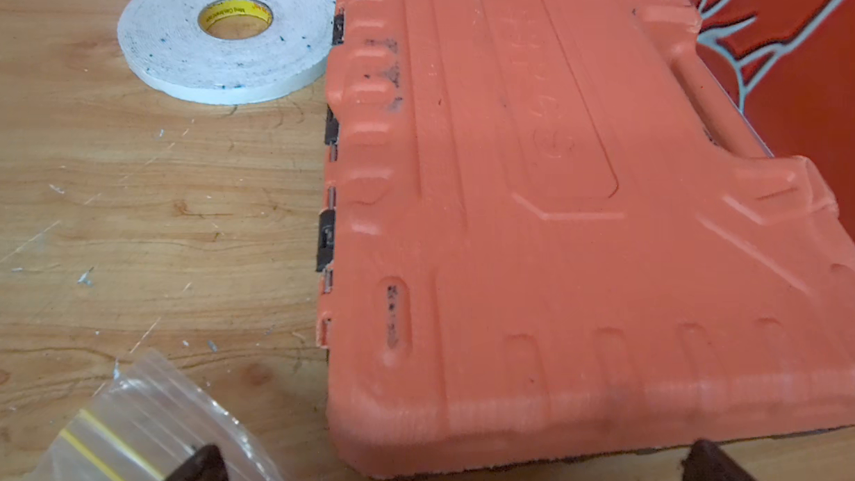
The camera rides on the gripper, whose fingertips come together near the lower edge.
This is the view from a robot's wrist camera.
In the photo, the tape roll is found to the left of the gripper.
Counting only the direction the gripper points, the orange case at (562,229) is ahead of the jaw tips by 7 cm.
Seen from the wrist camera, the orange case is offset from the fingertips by 3 cm right.
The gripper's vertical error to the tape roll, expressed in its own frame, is 5 cm up.
